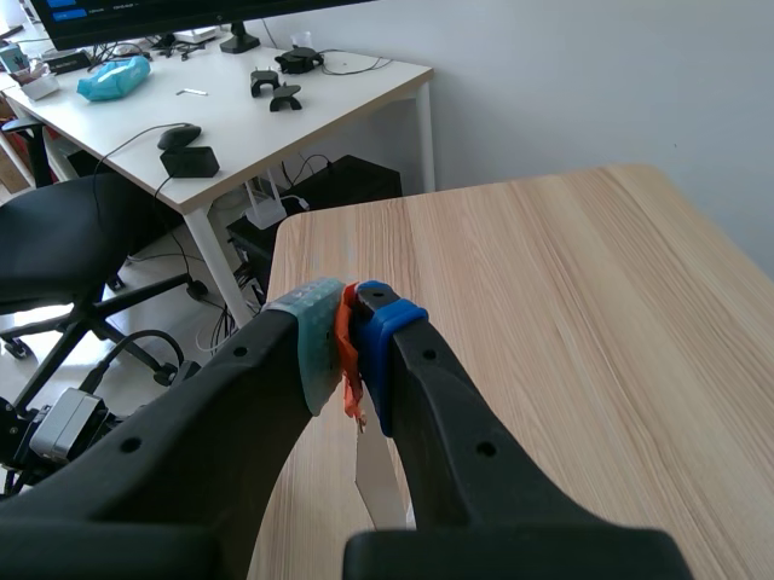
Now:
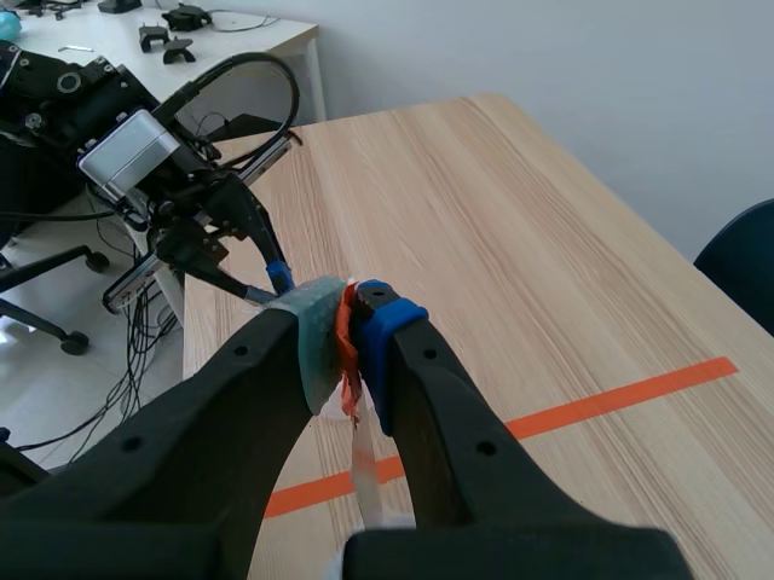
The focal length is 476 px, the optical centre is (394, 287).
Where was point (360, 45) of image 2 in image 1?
[478, 90]
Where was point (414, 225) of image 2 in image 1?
[533, 355]
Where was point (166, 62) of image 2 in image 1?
[272, 109]
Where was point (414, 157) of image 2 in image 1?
[536, 251]
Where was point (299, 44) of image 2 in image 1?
[410, 88]
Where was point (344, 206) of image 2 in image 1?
[445, 314]
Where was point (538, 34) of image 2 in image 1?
[704, 88]
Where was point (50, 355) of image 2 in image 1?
[143, 383]
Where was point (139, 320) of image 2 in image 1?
hidden
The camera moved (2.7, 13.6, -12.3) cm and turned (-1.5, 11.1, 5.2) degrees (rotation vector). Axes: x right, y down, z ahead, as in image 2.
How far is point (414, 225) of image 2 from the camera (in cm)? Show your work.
In image 1: (533, 355)
Lens distortion: small
Without the rotation = (533, 355) rotated by (1.5, -11.1, -5.2) degrees = (442, 332)
Parallax in y = 332 - 225 = 107 px
Pixels from centre = 332 - 287 = 45 px
Depth = (focal length * move down - pixels from centre * move ahead) / parallax = (476 * 13.6 - 45 * (-12.3)) / 107 = (6473.6 - (-553.5)) / 107 = 7027.1 / 107 = 65.7 cm
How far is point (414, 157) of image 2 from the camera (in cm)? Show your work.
In image 1: (536, 251)
Lens distortion: small
Without the rotation = (536, 251) rotated by (1.5, -11.1, -5.2) degrees = (436, 232)
Parallax in y = 232 - 157 = 75 px
Pixels from centre = 232 - 287 = -55 px
Depth = (focal length * move down - pixels from centre * move ahead) / parallax = (476 * 13.6 - (-55) * (-12.3)) / 75 = (6473.6 - 676.5) / 75 = 5797.1 / 75 = 77.3 cm
